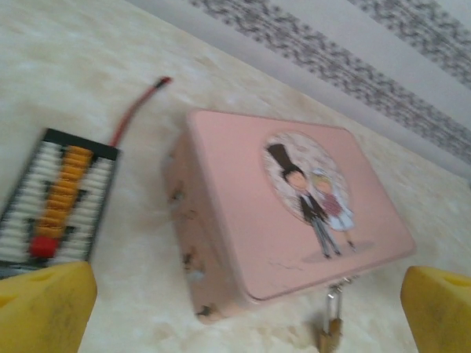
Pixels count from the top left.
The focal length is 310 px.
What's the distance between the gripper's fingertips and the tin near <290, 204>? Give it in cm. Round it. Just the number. 19
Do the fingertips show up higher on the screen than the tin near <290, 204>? no
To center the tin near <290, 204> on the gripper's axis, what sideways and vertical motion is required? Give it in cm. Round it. right by 3, down by 8
